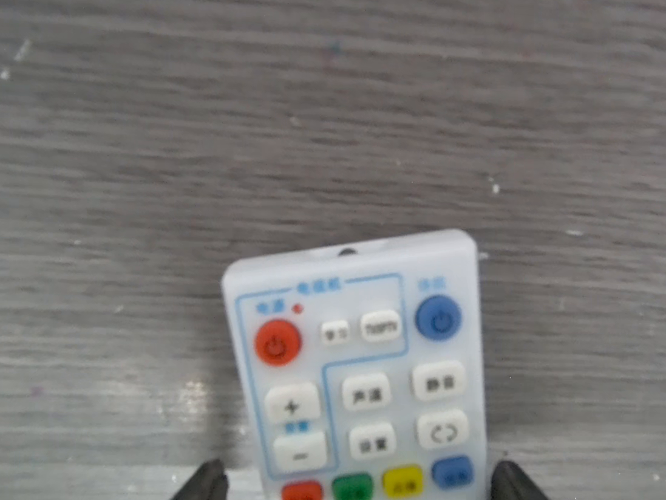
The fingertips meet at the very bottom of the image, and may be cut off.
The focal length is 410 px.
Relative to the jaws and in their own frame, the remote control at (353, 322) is 0.0 in to the right, 1.7 in up and 0.0 in forward.
